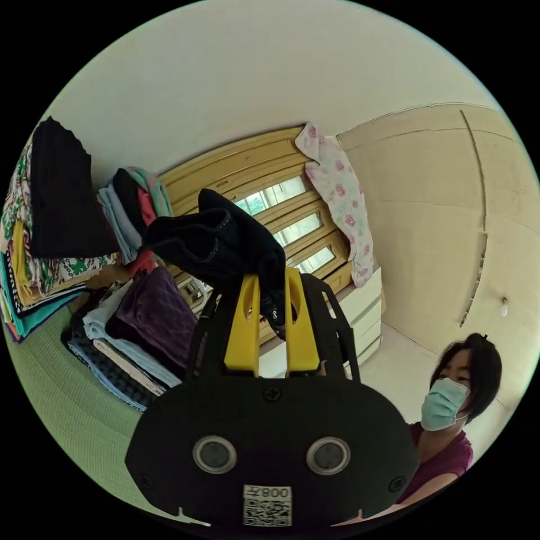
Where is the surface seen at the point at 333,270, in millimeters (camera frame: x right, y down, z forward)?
(833, -62, 2089)

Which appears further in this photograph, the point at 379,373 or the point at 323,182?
the point at 379,373

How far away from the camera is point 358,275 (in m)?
2.21

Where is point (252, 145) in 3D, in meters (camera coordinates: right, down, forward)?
(-0.219, -1.417, 1.387)

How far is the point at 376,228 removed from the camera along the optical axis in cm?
273.2

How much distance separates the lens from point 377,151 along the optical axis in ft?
5.62

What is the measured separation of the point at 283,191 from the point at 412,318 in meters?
4.09

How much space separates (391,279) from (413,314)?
1.07m

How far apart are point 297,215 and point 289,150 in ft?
2.67

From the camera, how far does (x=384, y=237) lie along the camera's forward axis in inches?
104.91

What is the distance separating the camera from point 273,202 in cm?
164.8

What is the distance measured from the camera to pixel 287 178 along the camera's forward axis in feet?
5.34

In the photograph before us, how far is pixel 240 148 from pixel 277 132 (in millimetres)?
514

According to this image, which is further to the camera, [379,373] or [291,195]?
[379,373]

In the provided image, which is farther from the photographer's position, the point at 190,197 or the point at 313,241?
the point at 313,241

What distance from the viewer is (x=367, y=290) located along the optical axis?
244.1cm

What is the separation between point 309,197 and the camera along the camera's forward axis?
1772 millimetres

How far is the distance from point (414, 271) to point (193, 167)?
390.0 cm

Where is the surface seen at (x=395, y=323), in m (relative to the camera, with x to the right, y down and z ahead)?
(3.458, 1.351, 3.564)

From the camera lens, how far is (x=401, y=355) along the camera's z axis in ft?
10.46

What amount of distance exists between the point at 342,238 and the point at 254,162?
1474 mm

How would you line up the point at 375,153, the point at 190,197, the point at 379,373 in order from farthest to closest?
the point at 379,373
the point at 375,153
the point at 190,197

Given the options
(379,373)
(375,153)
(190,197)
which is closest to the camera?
(190,197)
